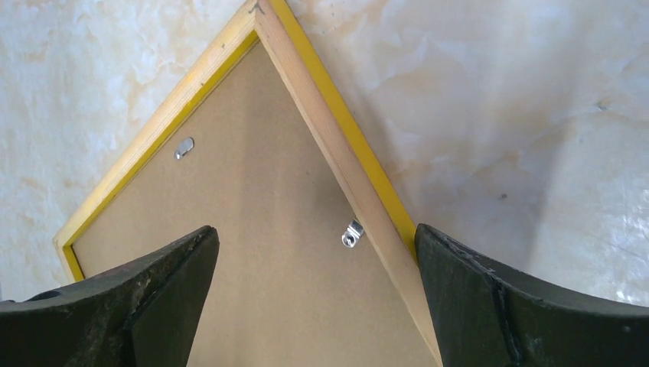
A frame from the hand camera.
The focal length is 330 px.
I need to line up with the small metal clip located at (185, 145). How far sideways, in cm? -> Should be 9.3cm left.
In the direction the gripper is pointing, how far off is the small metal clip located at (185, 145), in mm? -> Approximately 90mm.
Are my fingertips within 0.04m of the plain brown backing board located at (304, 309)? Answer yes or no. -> No
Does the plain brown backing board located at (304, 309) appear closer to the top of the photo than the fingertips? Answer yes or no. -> No.
